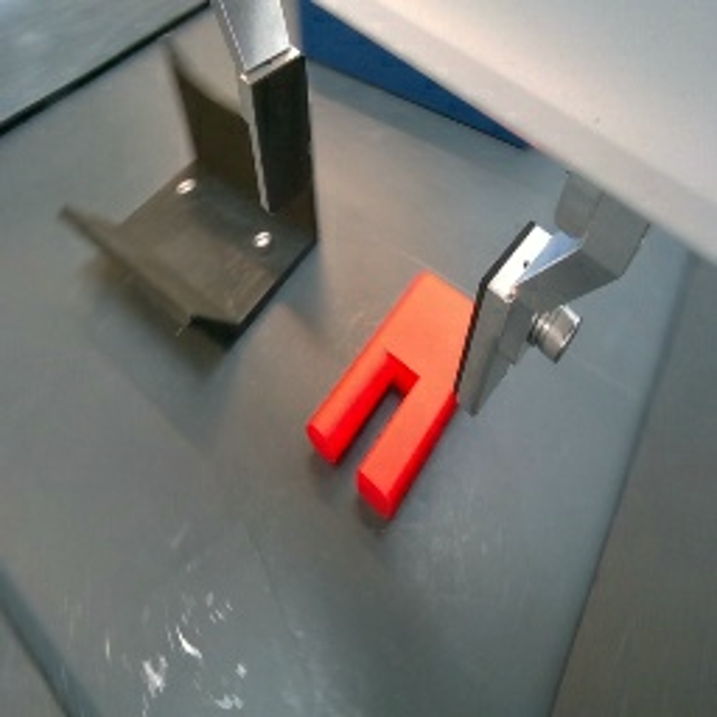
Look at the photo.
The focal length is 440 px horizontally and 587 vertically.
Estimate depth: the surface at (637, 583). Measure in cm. 17.2 cm
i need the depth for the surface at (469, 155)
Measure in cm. 34.1 cm
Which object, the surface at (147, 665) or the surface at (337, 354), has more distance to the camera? The surface at (337, 354)
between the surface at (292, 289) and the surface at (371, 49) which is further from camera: The surface at (371, 49)
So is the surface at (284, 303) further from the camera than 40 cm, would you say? No
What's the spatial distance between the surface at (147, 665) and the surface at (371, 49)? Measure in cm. 36.9 cm
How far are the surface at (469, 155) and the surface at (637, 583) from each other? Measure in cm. 25.3 cm
